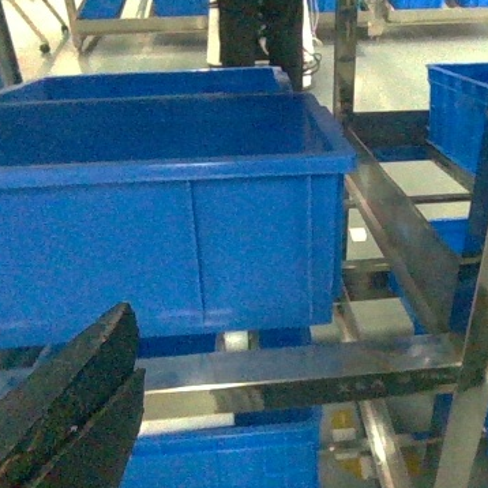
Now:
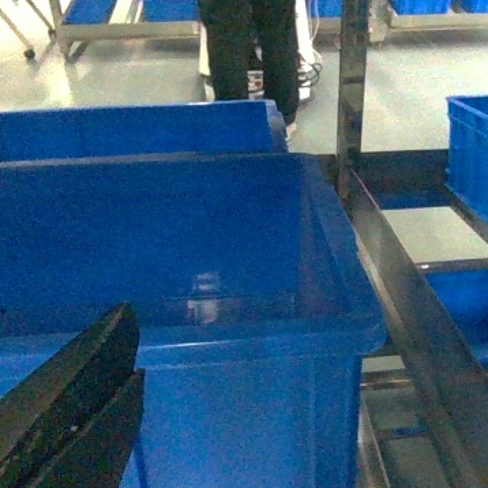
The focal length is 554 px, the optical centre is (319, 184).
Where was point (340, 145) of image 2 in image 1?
[335, 109]
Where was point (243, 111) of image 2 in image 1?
[252, 76]
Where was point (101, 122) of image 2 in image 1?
[134, 84]
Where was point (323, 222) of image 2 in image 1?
[319, 123]
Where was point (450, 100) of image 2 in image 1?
[430, 67]
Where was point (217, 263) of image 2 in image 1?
hidden
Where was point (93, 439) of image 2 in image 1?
on the gripper
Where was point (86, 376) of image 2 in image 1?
on the gripper
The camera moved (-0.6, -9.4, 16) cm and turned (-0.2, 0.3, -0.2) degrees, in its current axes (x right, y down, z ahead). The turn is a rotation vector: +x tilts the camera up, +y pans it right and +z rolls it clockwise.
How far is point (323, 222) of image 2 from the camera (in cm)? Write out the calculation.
In image 1: (319, 123)
Lens distortion: small
Corrected for the turn = (319, 123) rotated by (0.2, -0.3, 0.2) degrees = (316, 121)
Shift in y = 121 - 222 = -101 px
Pixels from centre = 121 - 184 = -63 px
Depth = (focal length * move down - pixels from centre * move ahead) / shift = (554 * (-9.4) - (-63) * 16) / (-101) = (-5207.6 - (-1008)) / (-101) = -4199.6 / (-101) = 41.6 cm
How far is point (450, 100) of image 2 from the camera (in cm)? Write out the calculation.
In image 1: (430, 67)
Lens distortion: small
Corrected for the turn = (430, 67) rotated by (0.2, -0.3, 0.2) degrees = (427, 65)
Shift in y = 65 - 100 = -35 px
Pixels from centre = 65 - 184 = -119 px
Depth = (focal length * move down - pixels from centre * move ahead) / shift = (554 * (-9.4) - (-119) * 16) / (-35) = (-5207.6 - (-1904)) / (-35) = -3303.6 / (-35) = 94.4 cm
